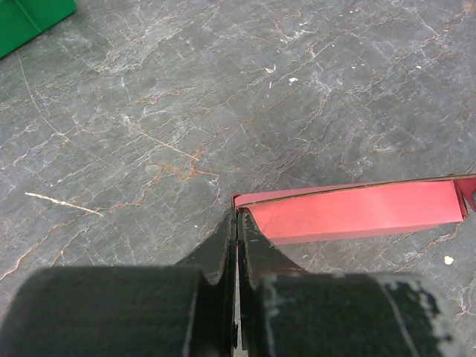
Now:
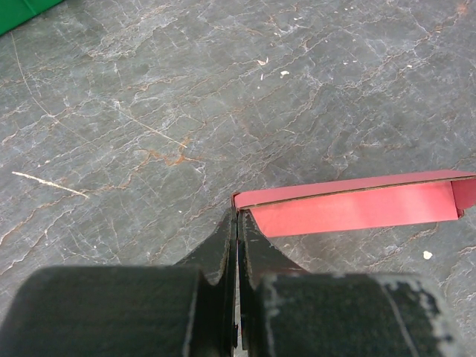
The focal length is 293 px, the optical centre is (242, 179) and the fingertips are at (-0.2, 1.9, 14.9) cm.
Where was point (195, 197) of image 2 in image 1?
[211, 211]
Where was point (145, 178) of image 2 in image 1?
[158, 193]
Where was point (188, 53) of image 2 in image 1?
[195, 63]
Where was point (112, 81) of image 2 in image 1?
[120, 96]
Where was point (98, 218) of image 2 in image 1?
[114, 236]
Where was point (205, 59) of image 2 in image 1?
[212, 69]
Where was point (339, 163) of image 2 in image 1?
[353, 169]
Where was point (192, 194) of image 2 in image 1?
[207, 208]
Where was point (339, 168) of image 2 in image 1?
[354, 175]
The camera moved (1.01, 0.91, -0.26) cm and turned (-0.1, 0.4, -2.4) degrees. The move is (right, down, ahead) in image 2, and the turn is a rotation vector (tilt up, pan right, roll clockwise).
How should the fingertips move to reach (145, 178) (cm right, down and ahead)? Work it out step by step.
Same point in image 1: (158, 193)
Lens distortion: small
Corrected for the turn = (158, 193) rotated by (0.1, -0.4, 2.4) degrees = (155, 189)
Disparity in y = 189 − 178 = 11 px
Pixels from centre = 189 − 179 = 10 px
Depth = (focal length × move down − pixels from centre × move ahead) ÷ disparity = (293 × 0.91 − 10 × (-0.26)) ÷ 11 = (266.63 − (-2.6)) ÷ 11 = 269.23 ÷ 11 = 24.5 cm
Right of the camera = (x − centre x) × depth ÷ focal length = (145 − 242) × 24.5 ÷ 293 = -8.1 cm
Down from the camera = (y − centre y) × depth ÷ focal length = (178 − 179) × 24.5 ÷ 293 = -0.1 cm
From the fingertips = (right, down, depth) − fingertips = (-8.1, -0.1, 24.5) − (-0.2, 1.9, 14.9) = (-7.9, -2.0, 9.6) cm
Between the fingers? no
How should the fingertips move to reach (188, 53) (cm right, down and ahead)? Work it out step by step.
Same point in image 1: (195, 63)
Lens distortion: small
Corrected for the turn = (195, 63) rotated by (0.1, -0.4, 2.4) degrees = (198, 60)
Disparity in x = 198 − 188 = 10 px
Pixels from centre = 198 − 242 = -44 px
Depth = (focal length × move right − pixels from centre × move ahead) ÷ disparity = (293 × 1.01 − (-44) × (-0.26)) ÷ 10 = (295.93 − 11.44) ÷ 10 = 284.49 ÷ 10 = 28.4 cm
Right of the camera ≈ -5.3 cm
Down from the camera ≈ -12.4 cm
From the fingertips = (right, down, depth) − fingertips = (-5.3, -12.4, 28.4) − (-0.2, 1.9, 14.9) = (-5.1, -14.3, 13.5) cm
Between the fingers? no
